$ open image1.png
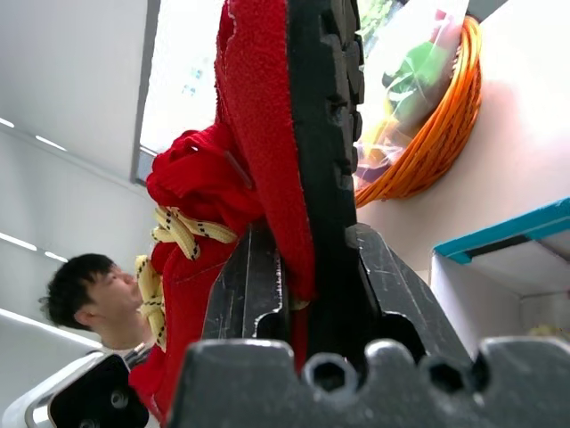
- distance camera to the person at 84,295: 86 centimetres
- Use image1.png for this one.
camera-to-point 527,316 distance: 26 centimetres
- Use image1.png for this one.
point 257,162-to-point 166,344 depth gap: 6 centimetres
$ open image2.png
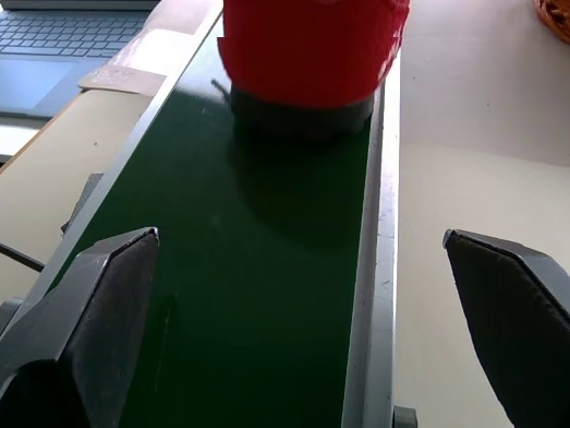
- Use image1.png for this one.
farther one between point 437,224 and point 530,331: point 437,224
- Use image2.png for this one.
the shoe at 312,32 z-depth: 14 centimetres
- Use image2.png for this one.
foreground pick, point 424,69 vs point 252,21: point 252,21
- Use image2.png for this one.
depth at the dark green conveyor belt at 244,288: 12 centimetres
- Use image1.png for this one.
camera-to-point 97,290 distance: 86 centimetres
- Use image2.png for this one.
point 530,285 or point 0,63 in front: point 530,285
